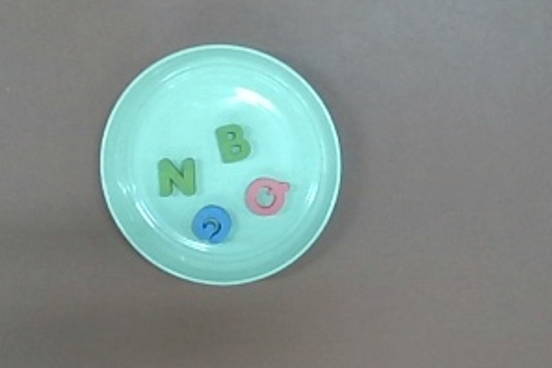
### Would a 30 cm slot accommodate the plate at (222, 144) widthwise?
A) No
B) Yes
B

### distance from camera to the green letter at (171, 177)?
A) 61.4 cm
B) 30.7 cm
A

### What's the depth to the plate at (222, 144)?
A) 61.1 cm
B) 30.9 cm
A

